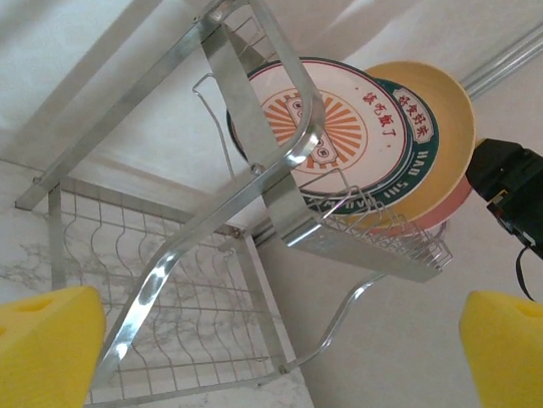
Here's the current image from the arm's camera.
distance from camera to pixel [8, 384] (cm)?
Somewhere near 6.7 centimeters.

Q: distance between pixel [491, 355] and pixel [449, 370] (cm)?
Around 71.2 centimeters.

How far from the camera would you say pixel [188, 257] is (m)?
Roughly 0.720 meters.

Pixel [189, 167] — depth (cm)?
Roughly 68.6 centimeters from the viewpoint.

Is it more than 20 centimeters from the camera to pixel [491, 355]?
no

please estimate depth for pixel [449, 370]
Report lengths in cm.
Approximately 69.1 centimeters.

